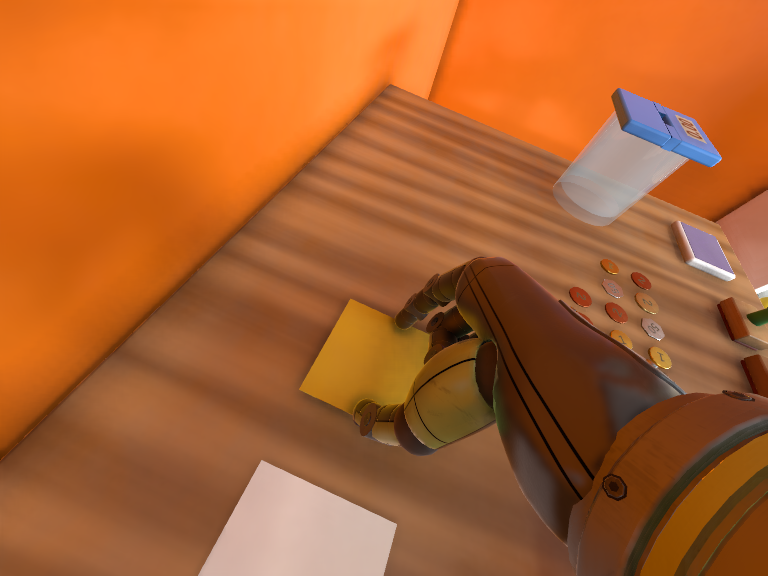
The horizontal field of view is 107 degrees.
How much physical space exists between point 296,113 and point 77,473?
0.307 meters

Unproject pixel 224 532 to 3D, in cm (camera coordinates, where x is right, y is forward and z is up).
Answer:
(-8.5, 15.3, -13.1)

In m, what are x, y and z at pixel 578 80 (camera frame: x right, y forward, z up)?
(0.550, 0.811, 0.586)

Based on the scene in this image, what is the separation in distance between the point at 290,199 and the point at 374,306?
148 mm

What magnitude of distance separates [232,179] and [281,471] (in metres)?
0.216

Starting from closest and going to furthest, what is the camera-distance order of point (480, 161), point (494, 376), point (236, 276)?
point (494, 376), point (236, 276), point (480, 161)

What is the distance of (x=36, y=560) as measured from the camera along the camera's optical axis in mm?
135

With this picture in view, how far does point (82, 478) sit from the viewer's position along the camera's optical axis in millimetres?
154

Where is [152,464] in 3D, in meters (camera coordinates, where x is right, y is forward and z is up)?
(-0.131, 0.163, -0.100)

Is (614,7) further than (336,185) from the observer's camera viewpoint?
Yes

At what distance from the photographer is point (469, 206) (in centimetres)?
36.0

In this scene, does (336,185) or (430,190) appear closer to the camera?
(336,185)

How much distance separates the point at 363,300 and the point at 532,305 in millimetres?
171

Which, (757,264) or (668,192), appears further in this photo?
(668,192)

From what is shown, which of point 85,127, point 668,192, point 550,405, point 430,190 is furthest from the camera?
point 668,192

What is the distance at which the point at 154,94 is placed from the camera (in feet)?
0.491

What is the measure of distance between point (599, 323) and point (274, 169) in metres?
0.368

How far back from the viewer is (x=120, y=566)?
0.459 ft

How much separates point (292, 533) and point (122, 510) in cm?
8.9

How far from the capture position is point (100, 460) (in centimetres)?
15.9

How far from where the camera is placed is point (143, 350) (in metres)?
0.193

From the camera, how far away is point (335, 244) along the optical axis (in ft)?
0.917

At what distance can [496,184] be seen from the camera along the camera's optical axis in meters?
0.402
